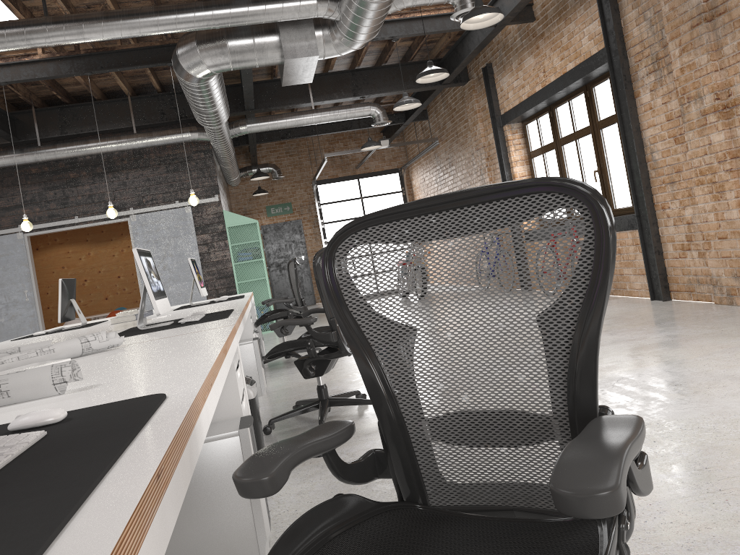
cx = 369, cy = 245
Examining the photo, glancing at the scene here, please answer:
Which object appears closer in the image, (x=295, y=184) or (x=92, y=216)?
(x=92, y=216)

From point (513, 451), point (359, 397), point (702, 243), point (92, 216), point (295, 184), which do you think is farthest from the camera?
point (295, 184)

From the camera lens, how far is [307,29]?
6.01 m

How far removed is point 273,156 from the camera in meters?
15.6

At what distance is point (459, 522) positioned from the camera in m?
1.21

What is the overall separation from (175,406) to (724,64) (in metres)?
5.49

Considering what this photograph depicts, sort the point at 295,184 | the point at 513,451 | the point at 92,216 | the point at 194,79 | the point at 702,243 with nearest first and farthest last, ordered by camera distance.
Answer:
the point at 513,451 → the point at 702,243 → the point at 194,79 → the point at 92,216 → the point at 295,184

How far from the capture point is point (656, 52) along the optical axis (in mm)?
6061

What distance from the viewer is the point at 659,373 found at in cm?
378

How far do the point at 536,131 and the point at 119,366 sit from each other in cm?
823

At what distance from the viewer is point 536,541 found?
106 centimetres

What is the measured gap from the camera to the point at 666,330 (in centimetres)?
499

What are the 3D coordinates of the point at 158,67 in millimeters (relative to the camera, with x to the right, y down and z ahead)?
(-3120, -2620, 9448)

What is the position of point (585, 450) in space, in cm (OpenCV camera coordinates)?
(28, 27, 84)

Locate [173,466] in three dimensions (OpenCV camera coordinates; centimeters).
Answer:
(-28, 32, 93)

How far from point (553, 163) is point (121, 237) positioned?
33.7 feet

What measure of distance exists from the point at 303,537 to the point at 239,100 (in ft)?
32.1

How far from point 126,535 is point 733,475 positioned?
7.50ft

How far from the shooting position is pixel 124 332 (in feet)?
12.9

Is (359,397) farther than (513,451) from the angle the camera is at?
Yes

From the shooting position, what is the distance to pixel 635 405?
3253 mm

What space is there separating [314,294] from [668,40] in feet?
36.2

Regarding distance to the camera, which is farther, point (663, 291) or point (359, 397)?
point (663, 291)
